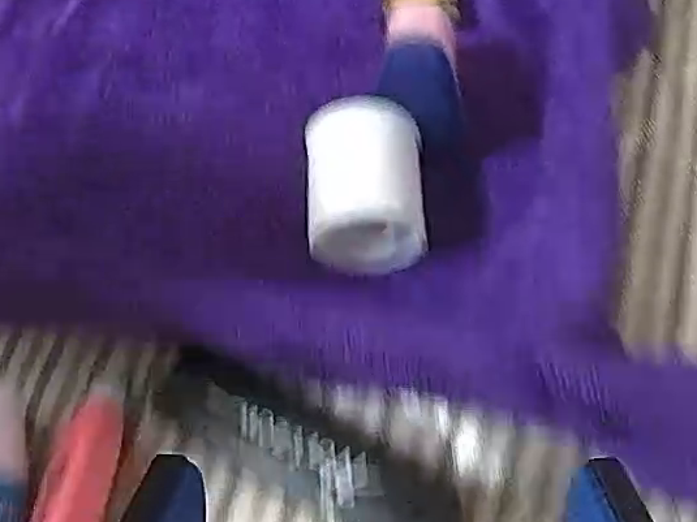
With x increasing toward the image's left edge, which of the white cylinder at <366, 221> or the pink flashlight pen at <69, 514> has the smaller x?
The white cylinder.
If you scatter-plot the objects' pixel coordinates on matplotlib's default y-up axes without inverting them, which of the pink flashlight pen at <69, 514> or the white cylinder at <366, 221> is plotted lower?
The white cylinder.
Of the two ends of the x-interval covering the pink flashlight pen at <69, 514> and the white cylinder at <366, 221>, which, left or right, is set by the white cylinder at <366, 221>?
Right.
